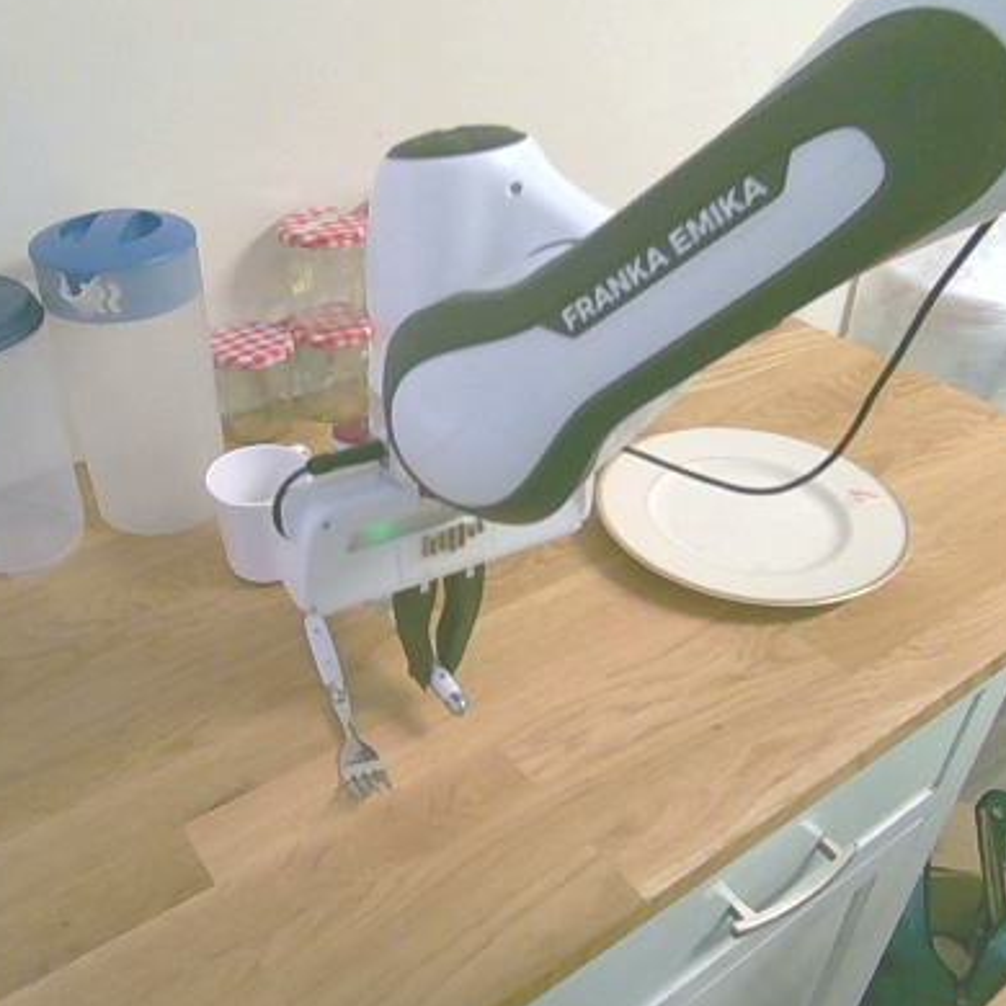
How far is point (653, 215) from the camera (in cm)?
33.0
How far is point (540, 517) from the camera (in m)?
0.415
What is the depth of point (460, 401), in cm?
38.6
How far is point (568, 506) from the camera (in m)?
0.628
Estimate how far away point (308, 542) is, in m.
0.544
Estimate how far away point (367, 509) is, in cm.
55.1
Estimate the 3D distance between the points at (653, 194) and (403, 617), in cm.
36.3
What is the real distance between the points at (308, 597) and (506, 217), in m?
0.231
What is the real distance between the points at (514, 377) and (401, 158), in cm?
15.4
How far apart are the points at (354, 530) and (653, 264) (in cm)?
26.6
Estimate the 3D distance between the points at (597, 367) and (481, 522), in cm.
24.6
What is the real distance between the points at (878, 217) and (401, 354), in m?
0.181
